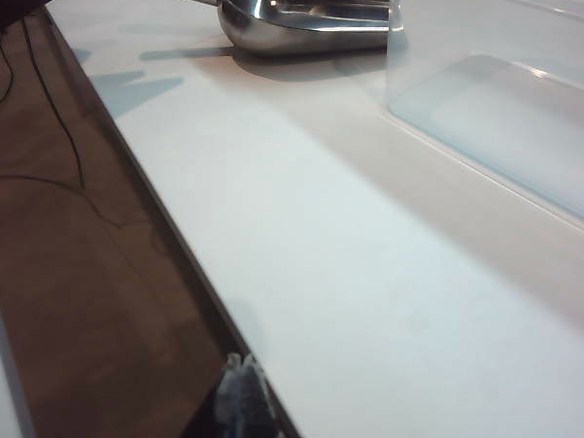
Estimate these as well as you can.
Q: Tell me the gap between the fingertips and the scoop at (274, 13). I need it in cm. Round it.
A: 33 cm
